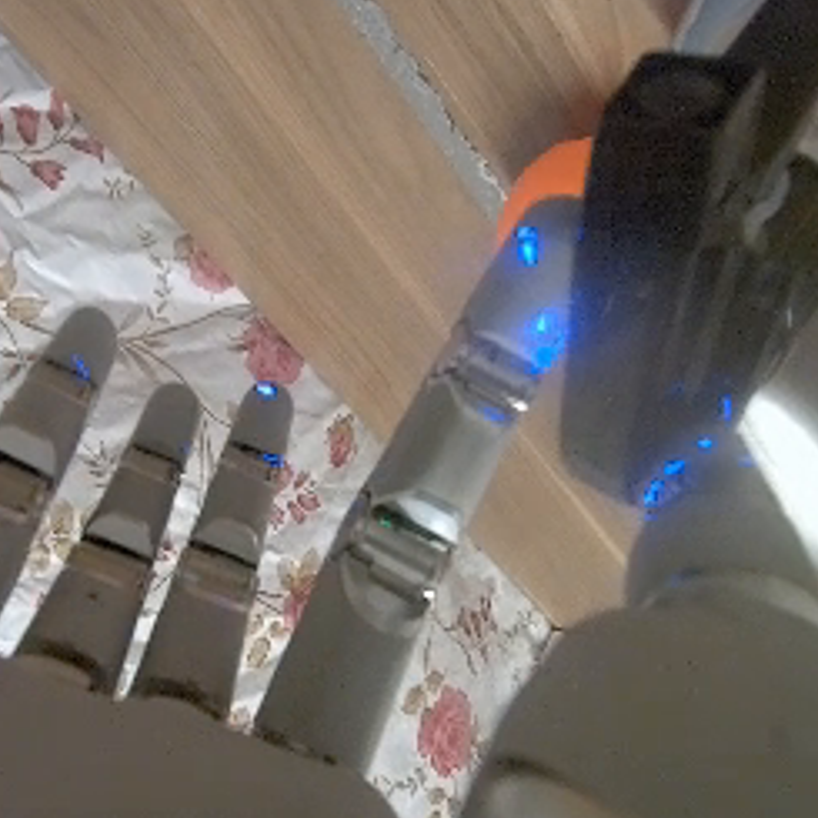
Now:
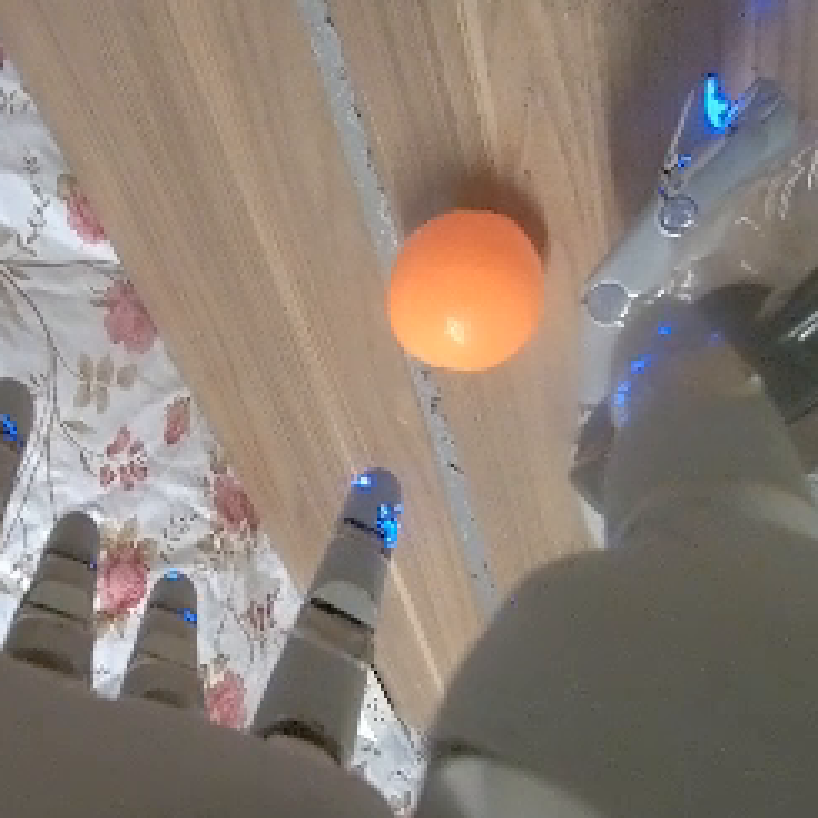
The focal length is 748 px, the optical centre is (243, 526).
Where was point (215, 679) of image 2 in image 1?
[433, 697]
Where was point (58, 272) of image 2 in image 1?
[192, 330]
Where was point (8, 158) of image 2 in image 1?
[124, 240]
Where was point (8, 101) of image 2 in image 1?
[114, 188]
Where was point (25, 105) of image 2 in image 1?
[130, 185]
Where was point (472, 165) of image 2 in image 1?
[567, 87]
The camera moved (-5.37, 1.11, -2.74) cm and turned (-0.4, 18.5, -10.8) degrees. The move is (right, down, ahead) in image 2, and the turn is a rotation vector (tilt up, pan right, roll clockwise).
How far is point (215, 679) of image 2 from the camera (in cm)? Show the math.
Match in image 1: (433, 697)
Lens distortion: small, but non-square pixels can throw off triangulation
Depth by eye ≈ 74.0 cm
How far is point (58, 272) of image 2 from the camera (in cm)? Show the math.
Match in image 1: (192, 330)
Lens distortion: small, but non-square pixels can throw off triangulation
Depth by eye ≈ 57.4 cm
